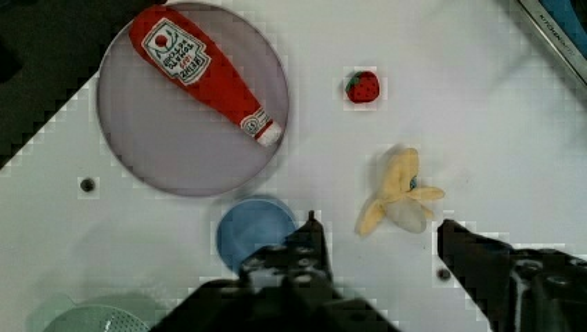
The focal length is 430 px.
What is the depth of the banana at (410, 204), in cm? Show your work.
True size: about 8.3 cm
Edges: (378, 187), (433, 216)
Size in pixels = sqrt((433 - 378)^2 + (216 - 187)^2) = 62 px
Depth = focal length * true size / size in pixels = 430 * 8.3 / 62 = 57.6 cm
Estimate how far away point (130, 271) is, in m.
0.57
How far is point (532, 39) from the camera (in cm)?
58.5
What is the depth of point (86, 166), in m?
0.57
